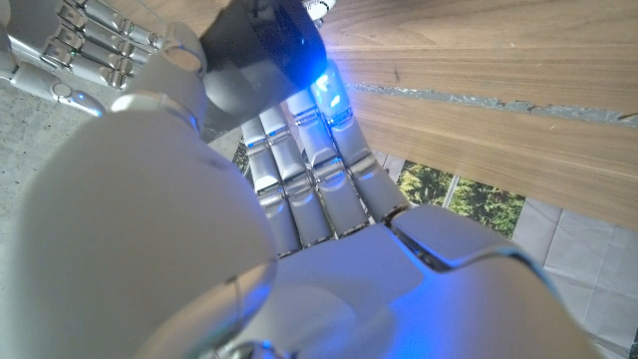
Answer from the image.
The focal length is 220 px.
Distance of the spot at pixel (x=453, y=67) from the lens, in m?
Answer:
around 0.222m
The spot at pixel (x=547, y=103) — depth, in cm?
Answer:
around 20.6cm
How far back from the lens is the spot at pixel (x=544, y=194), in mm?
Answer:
around 356mm
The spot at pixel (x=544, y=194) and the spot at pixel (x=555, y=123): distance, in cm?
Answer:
around 20.0cm
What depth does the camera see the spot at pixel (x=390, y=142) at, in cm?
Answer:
around 47.8cm
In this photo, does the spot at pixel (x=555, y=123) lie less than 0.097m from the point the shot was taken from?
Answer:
no
